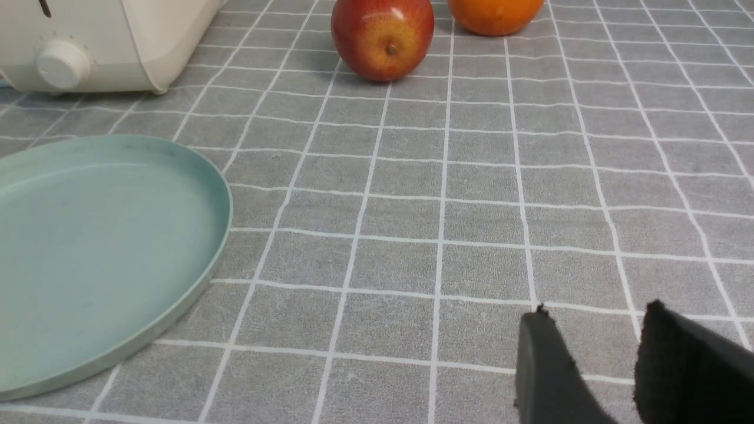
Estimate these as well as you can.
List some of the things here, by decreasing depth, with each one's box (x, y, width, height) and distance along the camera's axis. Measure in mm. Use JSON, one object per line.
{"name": "red apple", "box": [331, 0, 103, 81], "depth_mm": 393}
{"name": "white toaster", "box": [0, 0, 223, 94], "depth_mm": 361}
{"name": "light green plate", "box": [0, 135, 233, 266], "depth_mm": 301}

